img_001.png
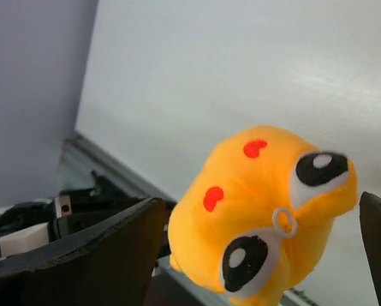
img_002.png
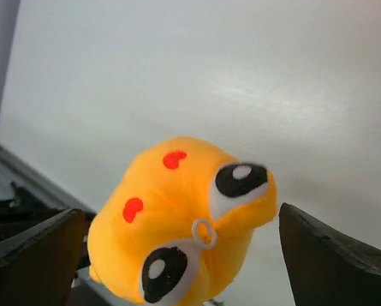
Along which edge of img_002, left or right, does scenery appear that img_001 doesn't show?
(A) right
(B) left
A
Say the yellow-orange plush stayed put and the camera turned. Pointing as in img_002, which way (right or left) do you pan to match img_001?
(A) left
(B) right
A
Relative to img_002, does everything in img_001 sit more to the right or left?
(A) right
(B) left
A
